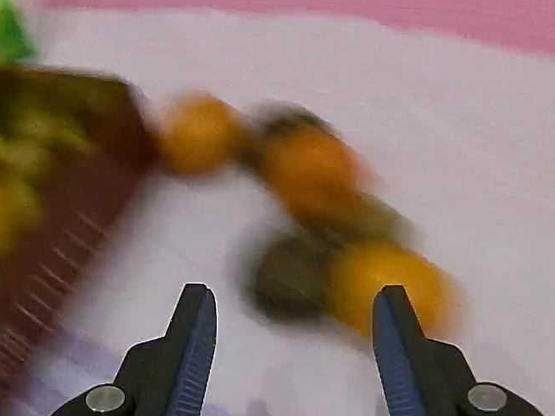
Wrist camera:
What's the depth of the large orange at (309, 170) in this frame? Report lengths in inches. Roughly is fine.
About 8 in

how wide is the large orange at (309, 170), more than 3 in? (yes/no)
No

What is the Euclidean distance between the small orange at (361, 269) and the large orange at (309, 170)? Report lengths in inches. Roughly is fine.
About 2 in

